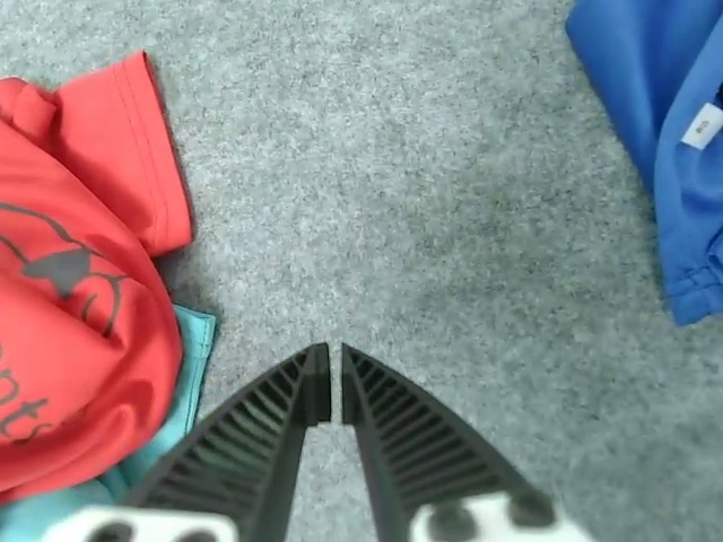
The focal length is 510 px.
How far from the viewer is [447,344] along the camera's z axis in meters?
0.197

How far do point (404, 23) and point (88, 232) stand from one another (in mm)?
149

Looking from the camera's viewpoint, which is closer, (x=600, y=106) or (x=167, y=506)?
(x=167, y=506)

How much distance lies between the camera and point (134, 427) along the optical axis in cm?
17.3

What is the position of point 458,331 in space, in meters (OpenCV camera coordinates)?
(0.041, 0.025, 0.196)

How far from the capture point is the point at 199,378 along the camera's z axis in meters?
0.198

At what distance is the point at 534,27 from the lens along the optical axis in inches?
7.99

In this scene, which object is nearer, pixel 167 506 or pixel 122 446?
pixel 167 506

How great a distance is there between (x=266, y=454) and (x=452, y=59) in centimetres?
17.1

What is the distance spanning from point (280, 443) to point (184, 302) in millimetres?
126

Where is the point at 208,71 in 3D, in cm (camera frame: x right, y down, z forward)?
(-6.1, -8.2, 21.8)

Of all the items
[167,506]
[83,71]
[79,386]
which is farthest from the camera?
[83,71]

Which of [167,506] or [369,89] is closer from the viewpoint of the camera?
[167,506]

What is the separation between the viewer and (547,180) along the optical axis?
7.76 inches

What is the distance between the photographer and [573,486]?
19.4 centimetres

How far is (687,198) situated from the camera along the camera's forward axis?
0.591ft

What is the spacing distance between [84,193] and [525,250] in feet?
0.559

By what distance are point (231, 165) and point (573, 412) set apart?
166mm

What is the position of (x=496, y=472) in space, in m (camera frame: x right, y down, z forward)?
(0.024, 0.034, 0.085)

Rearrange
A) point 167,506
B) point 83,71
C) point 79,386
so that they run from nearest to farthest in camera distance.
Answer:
point 167,506
point 79,386
point 83,71

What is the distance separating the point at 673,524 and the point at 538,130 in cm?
15.5

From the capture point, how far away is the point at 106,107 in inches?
8.63

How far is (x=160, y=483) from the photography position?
8.4cm
